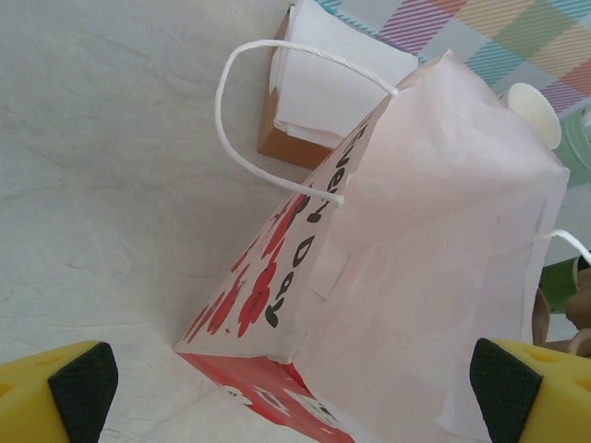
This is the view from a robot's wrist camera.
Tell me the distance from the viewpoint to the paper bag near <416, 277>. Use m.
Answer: 0.30 m
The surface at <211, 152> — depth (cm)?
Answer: 43 cm
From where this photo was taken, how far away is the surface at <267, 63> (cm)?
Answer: 51 cm
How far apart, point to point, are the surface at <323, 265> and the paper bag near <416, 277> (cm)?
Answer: 15 cm
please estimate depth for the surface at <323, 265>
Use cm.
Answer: 44 cm
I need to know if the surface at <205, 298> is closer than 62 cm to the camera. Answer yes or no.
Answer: yes
